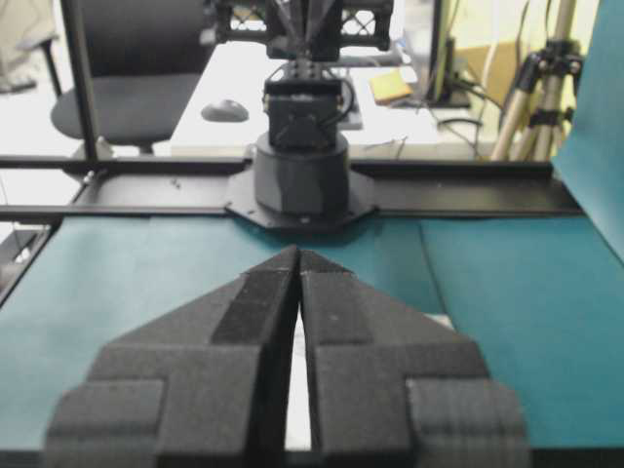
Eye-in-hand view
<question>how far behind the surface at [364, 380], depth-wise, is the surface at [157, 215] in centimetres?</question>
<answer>72.4 centimetres.</answer>
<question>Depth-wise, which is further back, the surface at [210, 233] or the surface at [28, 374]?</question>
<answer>The surface at [210, 233].</answer>
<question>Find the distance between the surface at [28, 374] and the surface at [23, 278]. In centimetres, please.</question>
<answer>16.3 centimetres.</answer>
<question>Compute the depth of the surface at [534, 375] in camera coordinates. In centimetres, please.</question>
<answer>55.1 centimetres.</answer>
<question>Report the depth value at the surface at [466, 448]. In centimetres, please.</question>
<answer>7.7 centimetres.</answer>
